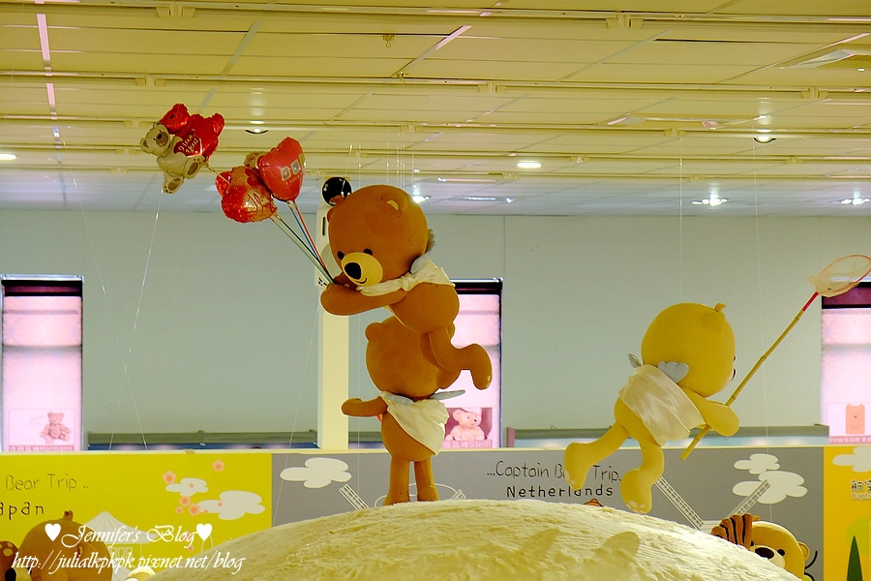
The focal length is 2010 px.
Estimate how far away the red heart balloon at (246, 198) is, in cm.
695.0
